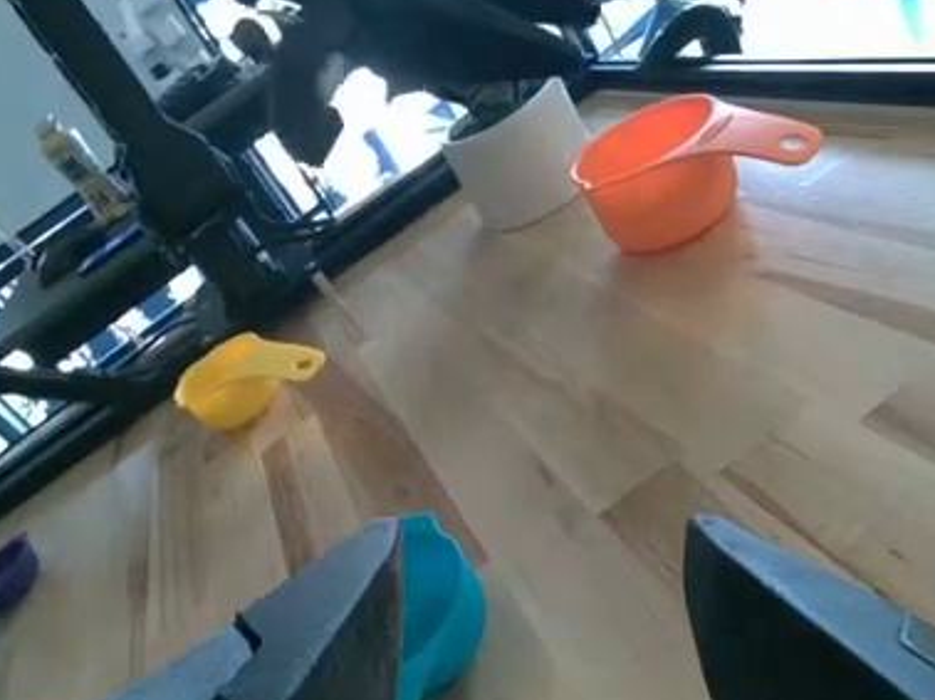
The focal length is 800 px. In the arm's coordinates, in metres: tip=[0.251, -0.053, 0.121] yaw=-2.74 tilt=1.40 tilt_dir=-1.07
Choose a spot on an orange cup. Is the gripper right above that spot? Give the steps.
Orange cup: pixel (661, 174)
Going straight down, the gripper lands: below the image
Error right in the image ≈ 0.052 m
Error up in the image ≈ 0.330 m
Image right, in the arm's axes = (cos(yaw), sin(yaw)) = (cos(-2.74), sin(-2.74)) = (-0.920, -0.391)
Image up, in the arm's axes = (-sin(yaw), cos(yaw)) = (0.391, -0.920)
Move = error right * image right + error up * image up = 0.052 * (-0.920, -0.391) + 0.330 * (0.391, -0.920) = (0.081, -0.324) m
Target = tip + move = (0.251, -0.053) + (0.081, -0.324) = (0.332, -0.377) m
Distance to move = sqrt(0.081^2 + (-0.324)^2) = 0.334 m
Lined up (within 0.02 m)? 0.334 >= 0.02, so no
